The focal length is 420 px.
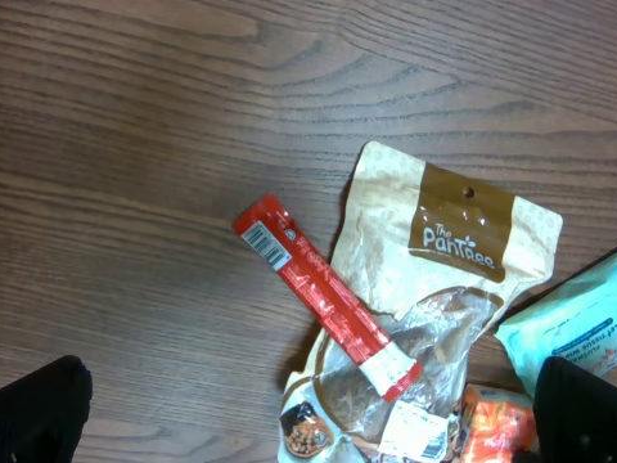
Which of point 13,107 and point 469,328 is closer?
point 13,107

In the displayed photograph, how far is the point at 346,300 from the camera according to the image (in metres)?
0.268

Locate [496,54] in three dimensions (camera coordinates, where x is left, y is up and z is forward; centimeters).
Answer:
(-12.0, 11.3, 26.5)

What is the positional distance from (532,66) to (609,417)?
10.25 inches

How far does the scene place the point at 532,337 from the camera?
0.295 m

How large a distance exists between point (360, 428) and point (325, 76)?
9.15 inches

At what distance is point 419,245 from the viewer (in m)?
0.259

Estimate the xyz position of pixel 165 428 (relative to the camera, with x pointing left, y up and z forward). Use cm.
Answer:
(10.3, -14.2, 29.9)

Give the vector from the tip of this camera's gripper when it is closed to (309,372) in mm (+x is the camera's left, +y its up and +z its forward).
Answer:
(-2, -61, 185)

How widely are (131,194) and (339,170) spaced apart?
0.431 ft

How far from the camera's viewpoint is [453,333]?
0.927 feet

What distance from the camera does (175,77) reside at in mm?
245

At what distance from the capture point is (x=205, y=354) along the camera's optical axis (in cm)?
28.8

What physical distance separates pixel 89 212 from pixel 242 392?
0.527ft

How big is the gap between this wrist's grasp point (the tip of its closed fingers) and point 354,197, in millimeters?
180

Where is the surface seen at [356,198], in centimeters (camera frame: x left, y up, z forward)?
(-3.0, 2.1, 26.3)

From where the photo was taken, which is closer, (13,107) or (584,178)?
(13,107)

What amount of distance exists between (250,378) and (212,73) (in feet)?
0.673

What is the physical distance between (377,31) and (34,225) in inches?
9.52

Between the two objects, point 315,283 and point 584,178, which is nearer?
point 315,283

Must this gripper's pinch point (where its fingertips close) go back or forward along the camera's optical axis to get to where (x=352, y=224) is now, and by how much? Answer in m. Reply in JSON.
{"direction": "forward", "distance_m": 0.171}

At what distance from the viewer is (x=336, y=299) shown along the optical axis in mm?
268

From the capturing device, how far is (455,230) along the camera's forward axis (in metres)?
0.267

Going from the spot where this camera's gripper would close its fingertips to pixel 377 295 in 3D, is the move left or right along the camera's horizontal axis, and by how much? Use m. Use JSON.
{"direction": "right", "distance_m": 0.045}

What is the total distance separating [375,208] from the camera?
259mm
